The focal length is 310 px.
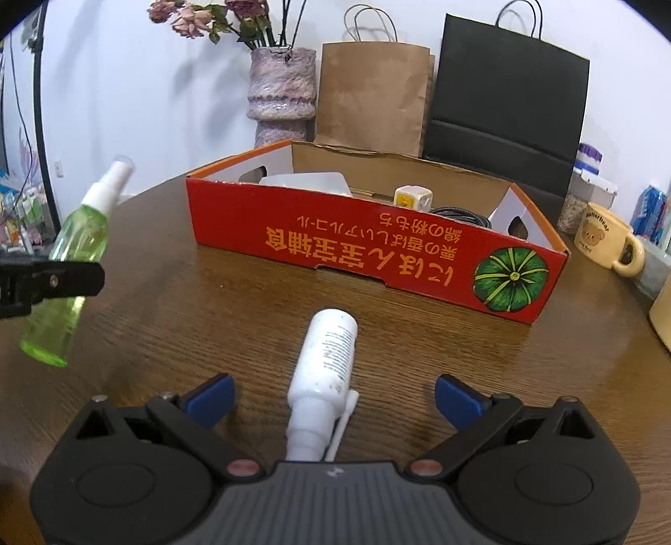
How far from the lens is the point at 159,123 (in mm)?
681

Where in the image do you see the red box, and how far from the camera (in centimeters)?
[378,247], 22.9 centimeters

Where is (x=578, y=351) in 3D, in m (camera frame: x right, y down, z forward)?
(0.206, 0.042, 0.204)

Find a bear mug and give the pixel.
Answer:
[608, 239]

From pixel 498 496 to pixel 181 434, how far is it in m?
0.071

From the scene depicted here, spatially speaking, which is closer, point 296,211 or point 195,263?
point 296,211

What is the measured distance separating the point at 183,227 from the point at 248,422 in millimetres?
262

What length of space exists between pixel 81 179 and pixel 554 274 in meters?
1.513

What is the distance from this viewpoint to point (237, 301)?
8.81 inches

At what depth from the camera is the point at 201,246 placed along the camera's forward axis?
28.6 cm

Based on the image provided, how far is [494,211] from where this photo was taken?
38.0cm

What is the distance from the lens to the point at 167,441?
0.231 ft

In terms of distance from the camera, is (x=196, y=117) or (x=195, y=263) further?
(x=196, y=117)

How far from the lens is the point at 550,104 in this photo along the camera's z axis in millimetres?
323

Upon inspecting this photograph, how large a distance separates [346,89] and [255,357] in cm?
51.7

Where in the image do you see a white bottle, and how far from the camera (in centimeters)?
(325, 369), 14.6 centimeters

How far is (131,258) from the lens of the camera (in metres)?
0.265

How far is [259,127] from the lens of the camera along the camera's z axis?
517 mm

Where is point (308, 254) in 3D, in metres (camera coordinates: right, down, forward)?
(-0.024, -0.040, 0.254)

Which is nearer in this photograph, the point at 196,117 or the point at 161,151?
the point at 196,117
